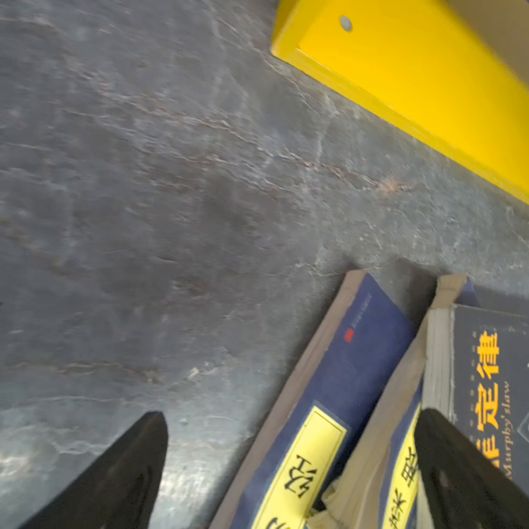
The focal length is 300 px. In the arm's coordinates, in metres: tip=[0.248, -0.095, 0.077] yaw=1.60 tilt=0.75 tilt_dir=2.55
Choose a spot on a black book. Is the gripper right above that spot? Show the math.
Black book: pixel (511, 381)
Where the gripper would land: (220, 381)
Gap right in the image ≈ 0.194 m
Gap up in the image ≈ -0.015 m
Image right, in the arm's axes = (cos(yaw), sin(yaw)) = (cos(1.60), sin(1.60)) = (-0.029, 1.000)
Image up, in the arm's axes = (-sin(yaw), cos(yaw)) = (-1.000, -0.029)
Move = gap right × image right + gap up × image up = 0.194 × (-0.029, 1.000) + (-0.015) × (-1.000, -0.029) = (0.009, 0.194) m
New position = tip + move = (0.248, -0.095) + (0.009, 0.194) = (0.257, 0.099) m
Length of the move = √(0.009² + 0.194²) = 0.194 m
Lined up (within 0.02 m)? 0.194 ≥ 0.02, so no
